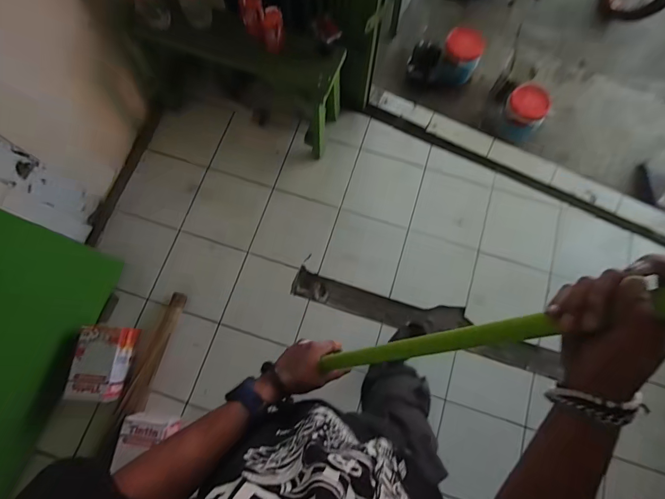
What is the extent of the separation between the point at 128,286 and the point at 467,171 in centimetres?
147.7

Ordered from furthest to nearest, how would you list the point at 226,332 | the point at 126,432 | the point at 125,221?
the point at 125,221 → the point at 226,332 → the point at 126,432

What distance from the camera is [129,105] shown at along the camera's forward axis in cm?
161.3

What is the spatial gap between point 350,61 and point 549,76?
1.246m

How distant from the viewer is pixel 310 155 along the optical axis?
5.086 feet

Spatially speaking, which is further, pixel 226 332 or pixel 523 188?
pixel 523 188

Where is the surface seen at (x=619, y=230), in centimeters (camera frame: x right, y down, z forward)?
(121.2, -8.0, 154.5)

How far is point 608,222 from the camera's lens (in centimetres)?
155.7

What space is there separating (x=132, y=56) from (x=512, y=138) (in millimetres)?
1630

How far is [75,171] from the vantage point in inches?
54.04

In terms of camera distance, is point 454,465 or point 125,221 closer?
point 454,465

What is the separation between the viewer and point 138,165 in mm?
1561

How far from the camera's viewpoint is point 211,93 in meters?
1.599

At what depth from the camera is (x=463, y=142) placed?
164.5 cm

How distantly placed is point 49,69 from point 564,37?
2.464 metres

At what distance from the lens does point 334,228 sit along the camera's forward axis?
4.895ft

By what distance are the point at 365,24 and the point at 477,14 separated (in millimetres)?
1316

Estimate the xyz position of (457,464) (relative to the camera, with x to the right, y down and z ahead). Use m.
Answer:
(0.421, 0.727, 1.234)

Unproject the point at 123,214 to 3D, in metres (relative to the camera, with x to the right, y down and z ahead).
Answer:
(-0.881, -0.147, 1.542)

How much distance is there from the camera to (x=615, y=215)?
1.561 metres

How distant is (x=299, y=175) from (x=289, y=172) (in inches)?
1.77

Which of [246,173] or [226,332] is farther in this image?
[246,173]

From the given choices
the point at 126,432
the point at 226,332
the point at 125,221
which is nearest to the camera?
the point at 126,432
